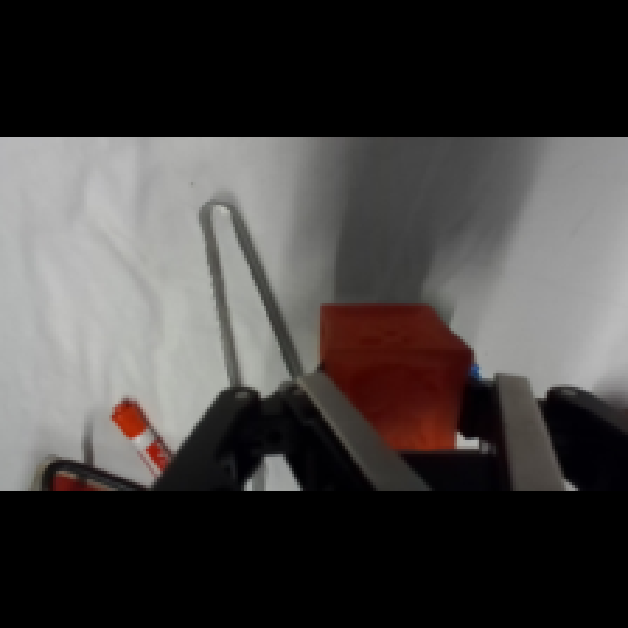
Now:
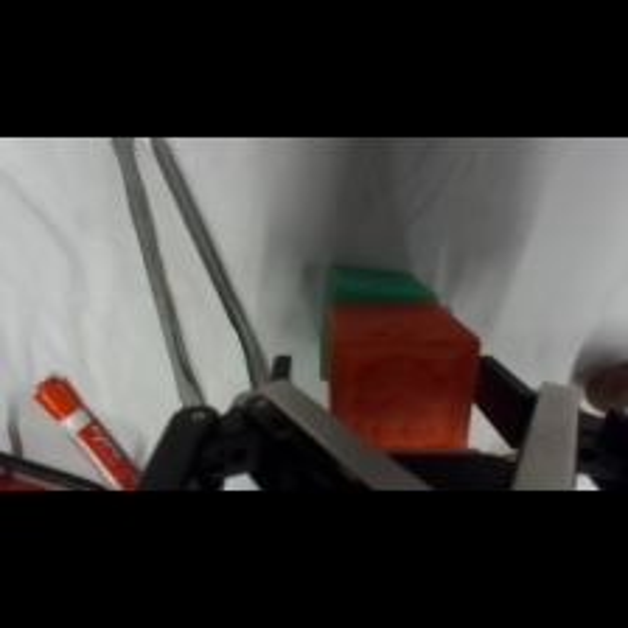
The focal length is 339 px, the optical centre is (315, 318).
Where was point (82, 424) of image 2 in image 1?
[149, 442]
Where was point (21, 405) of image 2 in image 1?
[96, 423]
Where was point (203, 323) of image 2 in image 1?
[259, 361]
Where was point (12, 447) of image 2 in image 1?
[84, 457]
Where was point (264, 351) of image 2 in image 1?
hidden
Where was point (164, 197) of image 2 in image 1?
[233, 256]
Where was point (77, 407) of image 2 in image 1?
[145, 427]
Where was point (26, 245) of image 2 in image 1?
[114, 291]
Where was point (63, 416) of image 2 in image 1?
[134, 434]
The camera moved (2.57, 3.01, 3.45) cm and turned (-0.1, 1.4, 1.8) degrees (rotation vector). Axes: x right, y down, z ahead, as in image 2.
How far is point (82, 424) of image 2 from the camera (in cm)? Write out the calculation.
In image 1: (149, 442)
Lens distortion: small
Without the rotation = (149, 442) rotated by (0.1, -1.4, -1.8) degrees = (143, 448)
Shift in x = 143 - 82 = 61 px
Pixels from centre = 143 - 315 = -172 px
Depth = (focal length * move right - pixels from centre * move ahead) / shift = (339 * 2.57 - (-172) * 3.45) / 61 = (871.23 - (-593.4)) / 61 = 1464.63 / 61 = 24.0 cm
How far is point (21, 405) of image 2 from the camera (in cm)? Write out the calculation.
In image 1: (96, 423)
Lens distortion: small
Without the rotation = (96, 423) rotated by (0.1, -1.4, -1.8) degrees = (88, 431)
Shift in x = 88 - 21 = 67 px
Pixels from centre = 88 - 315 = -227 px
Depth = (focal length * move right - pixels from centre * move ahead) / shift = (339 * 2.57 - (-227) * 3.45) / 67 = (871.23 - (-783.15)) / 67 = 1654.38 / 67 = 24.7 cm
